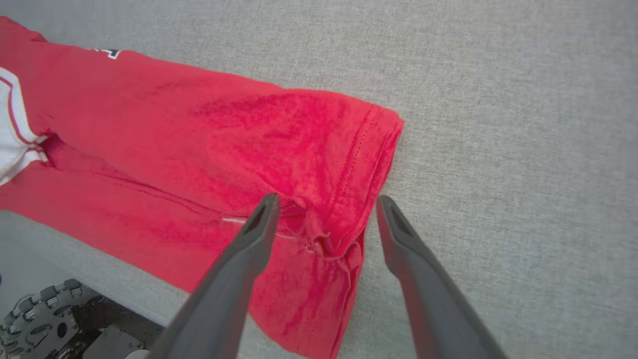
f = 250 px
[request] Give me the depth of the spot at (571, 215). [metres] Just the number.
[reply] 0.126
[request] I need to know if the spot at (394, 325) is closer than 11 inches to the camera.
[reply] Yes
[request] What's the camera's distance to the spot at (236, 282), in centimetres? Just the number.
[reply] 6.8
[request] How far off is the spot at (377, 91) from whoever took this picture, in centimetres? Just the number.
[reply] 16.0
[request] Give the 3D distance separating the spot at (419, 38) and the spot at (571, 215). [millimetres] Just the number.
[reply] 138
